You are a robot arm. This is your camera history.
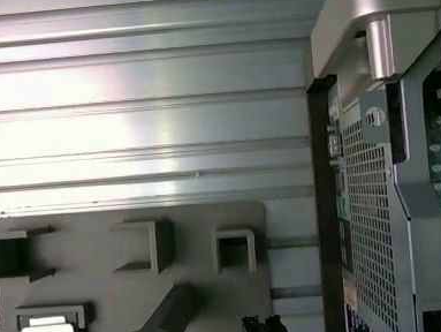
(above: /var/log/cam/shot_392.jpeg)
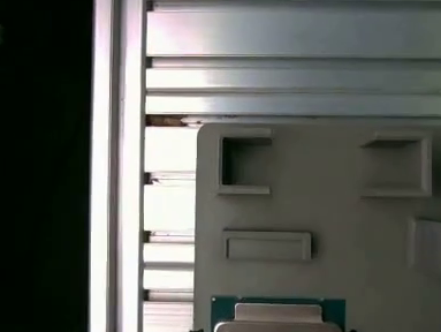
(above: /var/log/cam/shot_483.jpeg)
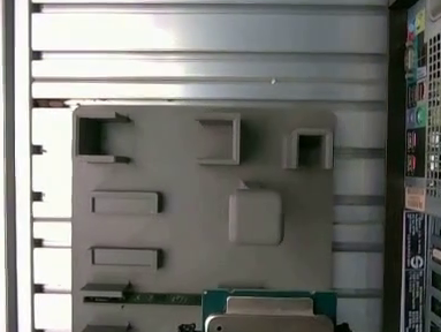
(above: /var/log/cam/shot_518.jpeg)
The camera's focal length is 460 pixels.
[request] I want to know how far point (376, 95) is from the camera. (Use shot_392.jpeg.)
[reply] around 0.207m
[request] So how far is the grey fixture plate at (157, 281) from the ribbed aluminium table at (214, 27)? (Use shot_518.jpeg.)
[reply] around 0.216m
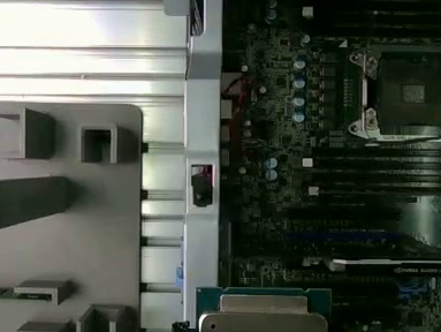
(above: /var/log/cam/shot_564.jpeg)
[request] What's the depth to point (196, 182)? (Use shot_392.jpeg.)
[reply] around 0.364m
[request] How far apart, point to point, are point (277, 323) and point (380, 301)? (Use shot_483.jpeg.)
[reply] around 0.175m
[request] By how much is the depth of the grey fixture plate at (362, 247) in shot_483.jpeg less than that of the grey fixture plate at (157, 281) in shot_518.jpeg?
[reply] 0.085m
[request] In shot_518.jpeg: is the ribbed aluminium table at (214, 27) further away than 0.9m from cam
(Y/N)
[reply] N
